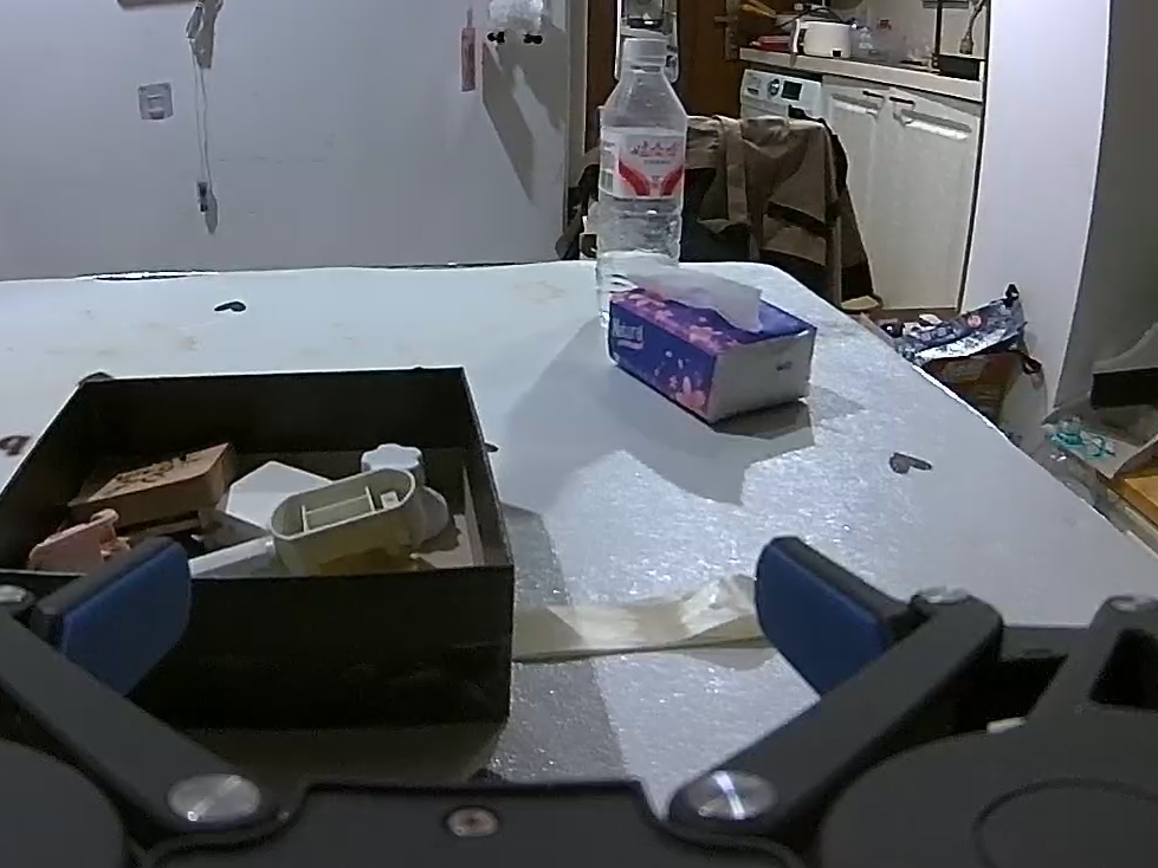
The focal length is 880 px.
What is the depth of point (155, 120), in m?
1.320
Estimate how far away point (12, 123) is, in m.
1.295
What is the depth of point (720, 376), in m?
0.510
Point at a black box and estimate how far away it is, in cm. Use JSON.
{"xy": [418, 646], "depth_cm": 28.0}
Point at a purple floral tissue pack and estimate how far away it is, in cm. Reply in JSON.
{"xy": [720, 368], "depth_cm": 50.7}
